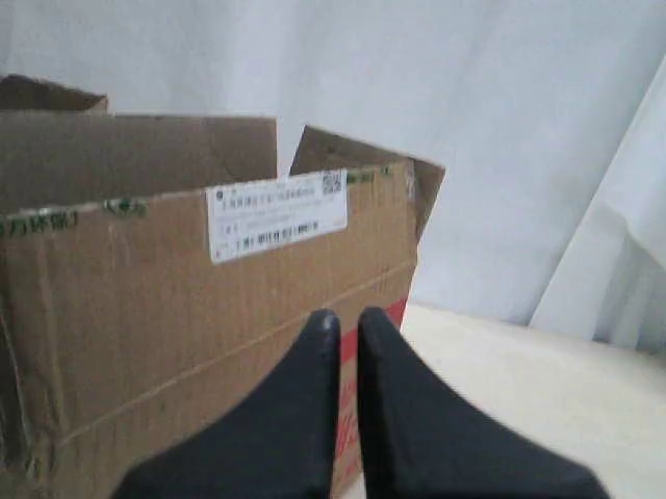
Question: What's the distance from my viewpoint to the point at column 425, row 156, in cm? Don't use digits.
Answer: Sixty-five centimetres.

Question: What's the distance from my viewpoint to the point at column 638, row 81, in cm? Don't use digits.
Answer: Sixty-one centimetres.

Question: What's the distance from my viewpoint to the point at column 442, row 248, in cm? Don't use digits.
Answer: Seventy-one centimetres.

Question: What's the distance from my viewpoint to the point at column 532, row 167, in cm? Don't use digits.
Answer: Sixty-six centimetres.

Question: What's the distance from my viewpoint to the point at column 634, row 390, in cm? Don't use digits.
Answer: Sixty-nine centimetres.

Question: What's the distance from my viewpoint to the point at column 62, row 38, in cm? Don't use digits.
Answer: Fifty-eight centimetres.

Question: Not the pixel distance, the real one: how far is the point at column 490, row 374 from the point at column 532, row 167, in cm? Don't use digits.
Answer: Twenty-seven centimetres.

